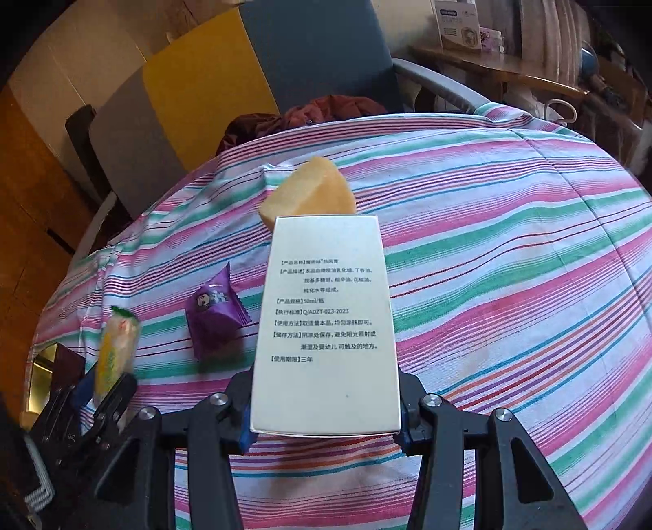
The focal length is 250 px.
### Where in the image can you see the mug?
Can't see any mug.

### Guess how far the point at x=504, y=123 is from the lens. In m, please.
0.255

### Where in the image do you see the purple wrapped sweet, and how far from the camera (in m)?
x=216, y=314, 0.155 metres

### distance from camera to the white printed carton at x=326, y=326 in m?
0.089

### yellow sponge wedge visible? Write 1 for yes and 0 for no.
1

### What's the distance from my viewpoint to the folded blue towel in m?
No folded blue towel in this image.

